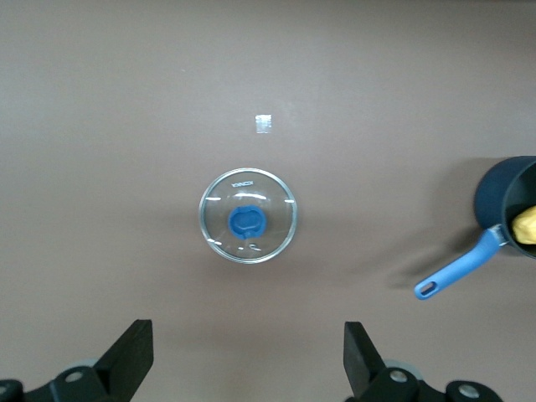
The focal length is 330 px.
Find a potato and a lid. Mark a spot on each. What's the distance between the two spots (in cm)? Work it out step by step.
Potato: at (523, 225), depth ≈ 51.0 cm
Lid: at (248, 208), depth ≈ 52.4 cm
Gap in the image plane ≈ 43.8 cm
Depth gap = 52.4 - 51.0 = 1.4 cm
Total distance = √(gap in the image plane² + depth gap²) = √(43.8² + 1.4²) = 43.8 cm
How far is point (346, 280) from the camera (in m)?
0.597
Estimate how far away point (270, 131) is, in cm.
55.5
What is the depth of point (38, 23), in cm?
52.4
